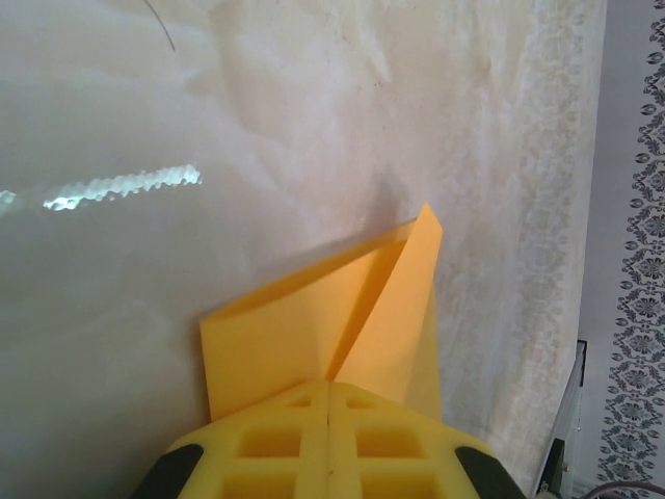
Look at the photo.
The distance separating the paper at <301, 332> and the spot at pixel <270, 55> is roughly 0.057 m.
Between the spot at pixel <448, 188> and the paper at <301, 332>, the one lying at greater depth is the spot at pixel <448, 188>.
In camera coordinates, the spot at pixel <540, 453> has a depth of 0.407 m.
